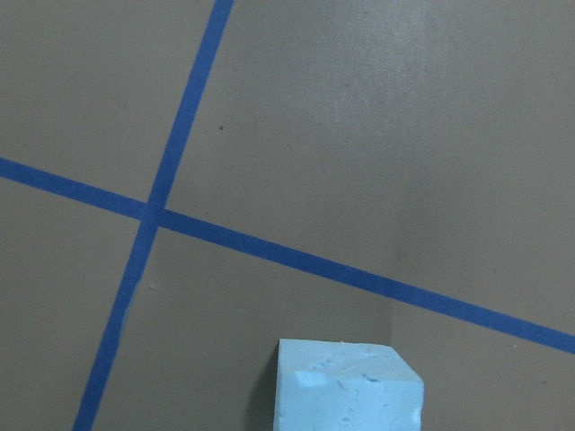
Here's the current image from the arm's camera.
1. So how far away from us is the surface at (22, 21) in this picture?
Approx. 23 cm
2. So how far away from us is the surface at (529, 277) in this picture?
Approx. 23 cm
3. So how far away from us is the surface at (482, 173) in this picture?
Approx. 23 cm
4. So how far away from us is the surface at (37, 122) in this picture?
Approx. 23 cm
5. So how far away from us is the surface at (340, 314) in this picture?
Approx. 23 cm
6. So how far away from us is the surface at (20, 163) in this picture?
Approx. 22 cm
